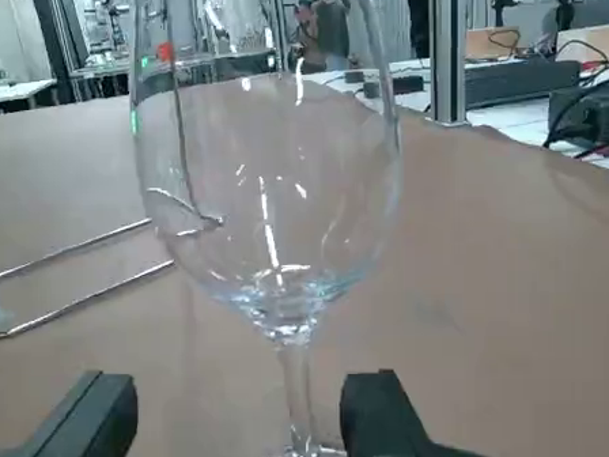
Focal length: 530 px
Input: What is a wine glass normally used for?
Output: It is normally used for drinking wine.
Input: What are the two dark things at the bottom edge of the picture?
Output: They are the fingers of the gripper.
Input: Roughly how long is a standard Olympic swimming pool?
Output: About 50 metres
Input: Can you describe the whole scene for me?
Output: A clear stemmed glass stands upright on a brown surface, with two dark gripper fingers at the bottom of the view. Thin metal rods lie to the left. Behind them is a cluttered workspace with metal frames, cables, dark equipment and part of a person.
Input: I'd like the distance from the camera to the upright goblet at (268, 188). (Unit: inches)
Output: Depth: 5.2 inches.
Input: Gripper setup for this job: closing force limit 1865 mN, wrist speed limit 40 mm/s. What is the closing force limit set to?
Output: 1865 mN
